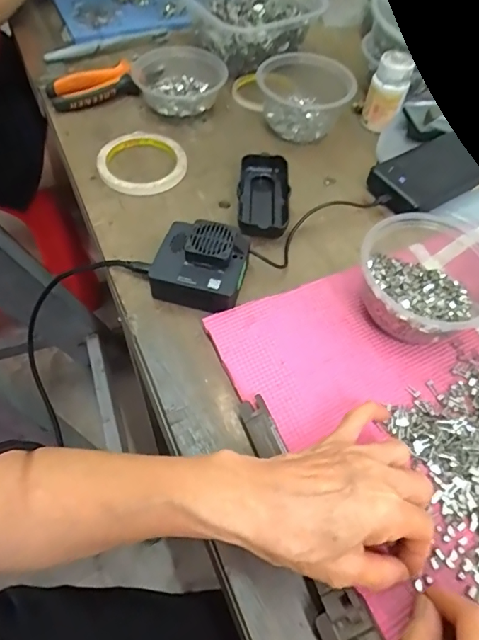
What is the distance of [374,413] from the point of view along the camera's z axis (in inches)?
12.87

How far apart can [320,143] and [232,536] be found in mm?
456

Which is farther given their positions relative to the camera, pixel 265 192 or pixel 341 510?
pixel 265 192

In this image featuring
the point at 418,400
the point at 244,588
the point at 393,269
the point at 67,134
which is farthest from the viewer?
the point at 67,134

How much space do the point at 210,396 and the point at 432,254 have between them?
0.26 metres

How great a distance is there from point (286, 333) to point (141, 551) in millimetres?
743

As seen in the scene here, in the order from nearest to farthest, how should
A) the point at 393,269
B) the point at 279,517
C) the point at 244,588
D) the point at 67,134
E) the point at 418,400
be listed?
1. the point at 279,517
2. the point at 244,588
3. the point at 418,400
4. the point at 393,269
5. the point at 67,134

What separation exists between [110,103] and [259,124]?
0.621 ft

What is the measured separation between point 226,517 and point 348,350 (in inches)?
7.40

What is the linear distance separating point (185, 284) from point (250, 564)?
218 millimetres

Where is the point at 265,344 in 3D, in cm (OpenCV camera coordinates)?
(2.2, 2.0, 38.9)

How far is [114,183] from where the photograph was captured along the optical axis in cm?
48.5

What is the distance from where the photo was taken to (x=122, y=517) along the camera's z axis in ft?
0.86

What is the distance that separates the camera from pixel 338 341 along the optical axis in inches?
15.62

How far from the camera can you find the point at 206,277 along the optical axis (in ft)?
1.31

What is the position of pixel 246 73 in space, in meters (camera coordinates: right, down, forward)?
(0.010, -0.332, 0.610)

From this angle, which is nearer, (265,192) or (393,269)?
(393,269)

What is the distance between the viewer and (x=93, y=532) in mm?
271

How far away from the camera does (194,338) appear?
1.319 ft

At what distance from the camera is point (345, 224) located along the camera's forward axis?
490 millimetres

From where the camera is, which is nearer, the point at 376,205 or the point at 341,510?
the point at 341,510

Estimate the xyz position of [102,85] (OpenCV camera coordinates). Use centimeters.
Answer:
(-16.9, -28.9, 55.7)

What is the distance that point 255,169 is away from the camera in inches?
20.01
